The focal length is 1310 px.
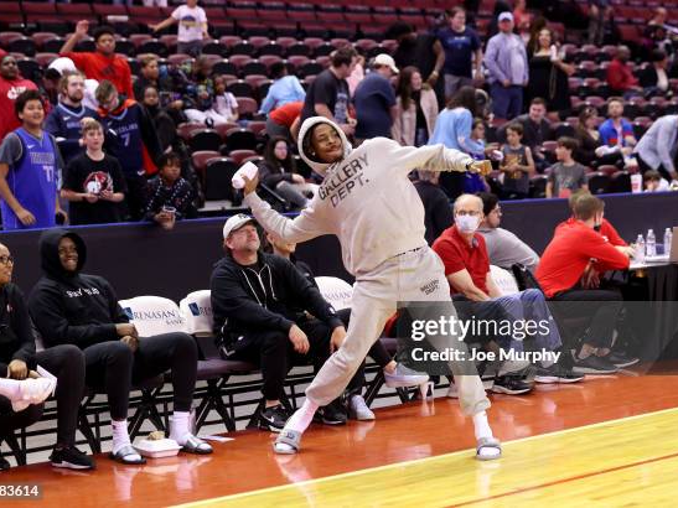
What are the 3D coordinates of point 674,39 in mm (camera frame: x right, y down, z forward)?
(6034, -3863, 23565)

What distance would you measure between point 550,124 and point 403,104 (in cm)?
473

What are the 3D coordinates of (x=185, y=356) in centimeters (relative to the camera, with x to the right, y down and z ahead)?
(-85, 57, 723)

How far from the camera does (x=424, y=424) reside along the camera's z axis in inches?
312

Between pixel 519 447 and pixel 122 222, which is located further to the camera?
pixel 122 222

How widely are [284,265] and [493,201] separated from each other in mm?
2316

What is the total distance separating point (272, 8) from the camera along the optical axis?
2005cm

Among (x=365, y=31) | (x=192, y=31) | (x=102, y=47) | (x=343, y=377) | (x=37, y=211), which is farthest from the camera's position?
(x=365, y=31)

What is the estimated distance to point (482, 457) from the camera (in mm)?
6725

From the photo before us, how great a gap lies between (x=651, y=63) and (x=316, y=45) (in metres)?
6.27

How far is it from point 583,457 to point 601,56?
1593 cm

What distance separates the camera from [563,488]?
601 cm

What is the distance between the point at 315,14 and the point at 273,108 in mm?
6679

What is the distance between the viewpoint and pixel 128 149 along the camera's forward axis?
1030 cm

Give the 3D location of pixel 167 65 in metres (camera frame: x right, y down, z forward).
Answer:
(-1.94, -2.14, 14.82)

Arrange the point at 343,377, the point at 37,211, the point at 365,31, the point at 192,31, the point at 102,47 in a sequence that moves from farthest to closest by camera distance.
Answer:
the point at 365,31, the point at 192,31, the point at 102,47, the point at 37,211, the point at 343,377

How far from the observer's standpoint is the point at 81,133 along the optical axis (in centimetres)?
1032

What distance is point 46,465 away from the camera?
693cm

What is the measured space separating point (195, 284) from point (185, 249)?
0.29 metres

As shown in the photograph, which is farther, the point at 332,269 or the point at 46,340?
the point at 332,269

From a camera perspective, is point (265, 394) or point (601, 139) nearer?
point (265, 394)

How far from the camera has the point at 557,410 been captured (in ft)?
27.1

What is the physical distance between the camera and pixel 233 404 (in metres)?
8.06
